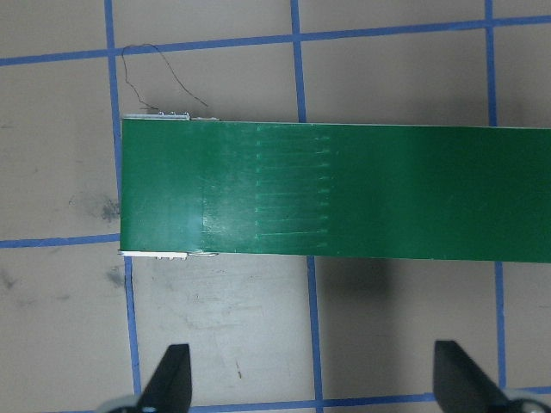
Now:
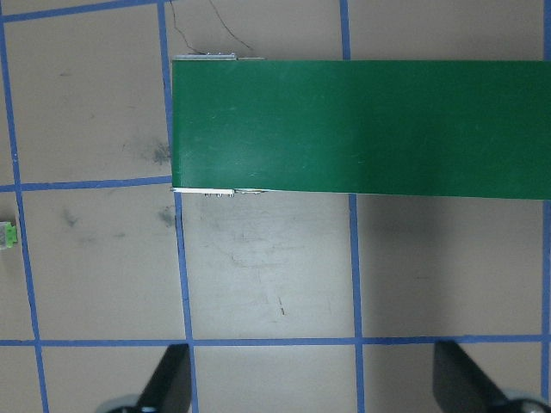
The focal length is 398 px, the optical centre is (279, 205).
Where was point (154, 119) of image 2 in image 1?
[103, 174]
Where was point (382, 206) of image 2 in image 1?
[340, 264]
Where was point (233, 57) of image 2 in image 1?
[186, 117]
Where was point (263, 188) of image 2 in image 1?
[216, 251]
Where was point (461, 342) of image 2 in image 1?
[421, 401]
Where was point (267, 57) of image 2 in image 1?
[222, 113]
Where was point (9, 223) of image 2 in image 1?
out of view
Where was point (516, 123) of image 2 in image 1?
[466, 187]
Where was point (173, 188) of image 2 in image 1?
[121, 251]
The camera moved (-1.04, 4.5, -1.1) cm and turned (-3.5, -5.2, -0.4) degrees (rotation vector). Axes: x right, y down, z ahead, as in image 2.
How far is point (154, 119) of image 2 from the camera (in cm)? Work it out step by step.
Match in image 1: (103, 174)
Lens distortion: small
With the camera's turn undone = (103, 174) rotated by (3.5, 5.2, 0.4) degrees = (144, 150)
Shift in y = 150 - 119 = 31 px
Pixels from centre = 150 - 205 = -55 px
Depth = (focal length × move down - pixels from centre × move ahead) / shift = (398 × 4.5 - (-55) × (-1.1)) / 31 = (1791 - 60.5) / 31 = 1730.5 / 31 = 55.8 cm
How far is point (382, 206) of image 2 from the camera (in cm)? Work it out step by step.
Match in image 1: (340, 264)
Lens distortion: small
With the camera's turn undone = (340, 264) rotated by (3.5, 5.2, 0.4) degrees = (377, 241)
Shift in y = 241 - 206 = 35 px
Pixels from centre = 241 - 205 = 36 px
Depth = (focal length × move down - pixels from centre × move ahead) / shift = (398 × 4.5 - 36 × (-1.1)) / 35 = (1791 - (-39.6)) / 35 = 1830.6 / 35 = 52.3 cm
